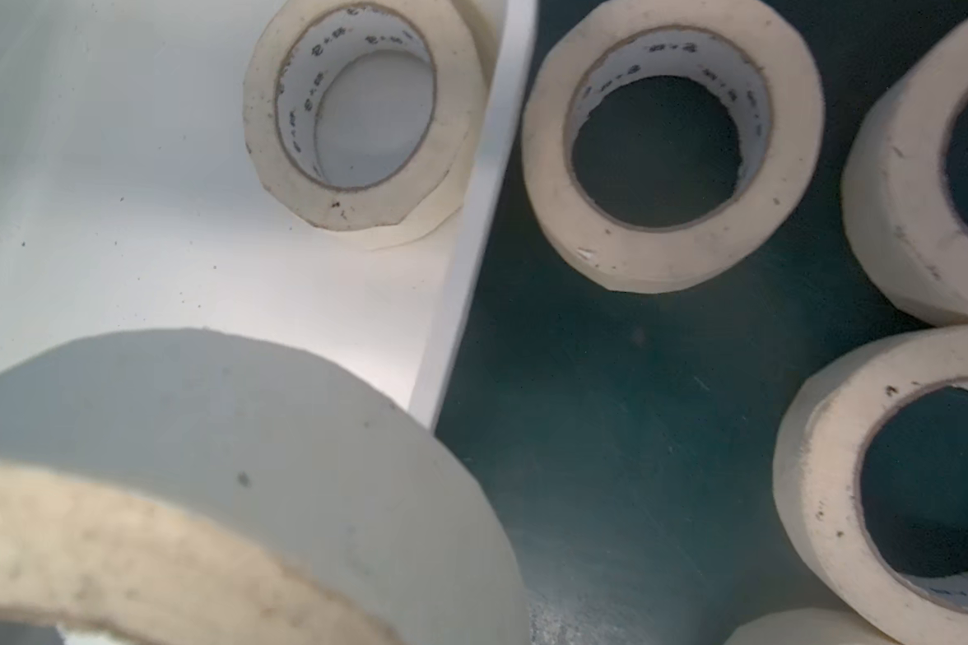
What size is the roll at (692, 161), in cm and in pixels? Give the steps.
Actual size ≈ 11.5 cm
Endpoints: (582, 20), (758, 245)
Apparent size = √((758 - 582)² + (245 - 20)²) = 286 px
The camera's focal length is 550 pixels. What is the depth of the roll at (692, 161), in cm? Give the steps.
Distance from the camera = focal length × actual size / apparent size = 550 × 11.5 / 286 = 22.1 cm
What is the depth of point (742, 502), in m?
0.254
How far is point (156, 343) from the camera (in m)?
0.075
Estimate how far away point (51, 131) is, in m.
0.332
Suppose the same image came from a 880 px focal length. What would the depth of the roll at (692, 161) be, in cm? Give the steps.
Distance from the camera = focal length × actual size / apparent size = 880 × 11.5 / 286 = 35.4 cm
